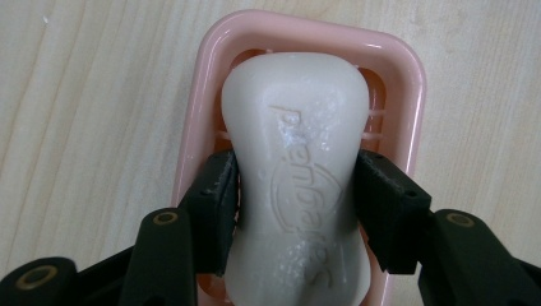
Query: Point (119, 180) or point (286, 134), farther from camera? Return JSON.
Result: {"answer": "point (119, 180)"}
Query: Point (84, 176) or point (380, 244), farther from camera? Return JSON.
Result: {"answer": "point (84, 176)"}
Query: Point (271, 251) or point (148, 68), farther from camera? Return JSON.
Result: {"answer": "point (148, 68)"}
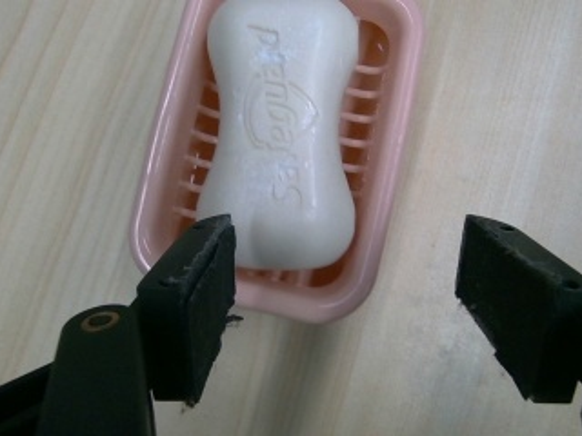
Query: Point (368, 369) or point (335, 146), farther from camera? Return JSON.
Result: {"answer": "point (368, 369)"}
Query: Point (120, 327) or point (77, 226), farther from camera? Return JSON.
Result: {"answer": "point (77, 226)"}
